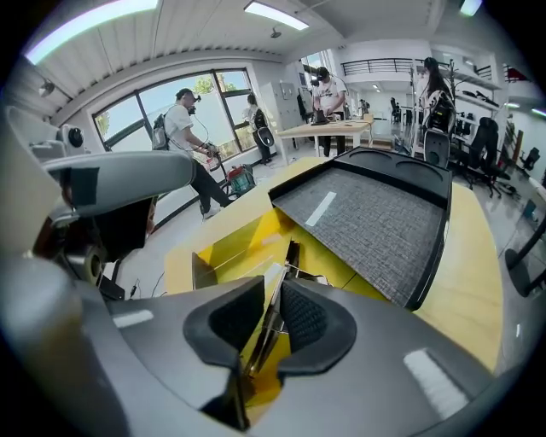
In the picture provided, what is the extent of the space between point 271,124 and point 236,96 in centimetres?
294.9

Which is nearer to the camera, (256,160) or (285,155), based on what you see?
(285,155)

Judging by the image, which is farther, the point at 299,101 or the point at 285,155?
the point at 299,101

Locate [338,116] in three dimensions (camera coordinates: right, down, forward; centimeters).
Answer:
(229.7, -338.5, 353.5)

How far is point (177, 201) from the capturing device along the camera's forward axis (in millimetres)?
6039

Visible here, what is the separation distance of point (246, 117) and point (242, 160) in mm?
2550

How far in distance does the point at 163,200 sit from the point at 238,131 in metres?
6.098

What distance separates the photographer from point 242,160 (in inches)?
304.60

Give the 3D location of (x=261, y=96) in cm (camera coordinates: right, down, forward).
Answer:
(-62.6, -744.0, 649.0)

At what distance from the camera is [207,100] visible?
5.593 metres

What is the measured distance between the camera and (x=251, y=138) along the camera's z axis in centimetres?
818.4

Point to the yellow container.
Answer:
[230,247]

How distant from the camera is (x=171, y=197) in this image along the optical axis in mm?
5798

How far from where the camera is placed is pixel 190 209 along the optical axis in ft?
20.062

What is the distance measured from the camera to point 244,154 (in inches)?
301.19

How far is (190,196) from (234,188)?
3146 mm

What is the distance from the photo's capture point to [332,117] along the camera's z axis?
140.07 inches
